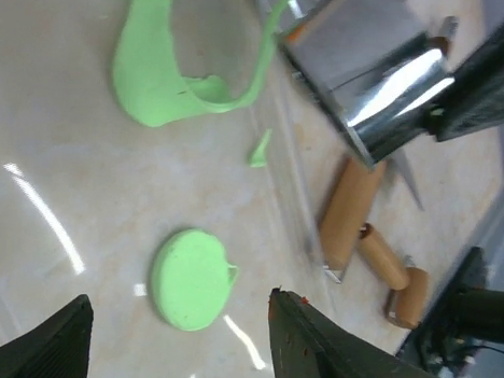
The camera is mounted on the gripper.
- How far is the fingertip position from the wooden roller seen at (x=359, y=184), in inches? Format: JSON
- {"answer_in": 11.3}
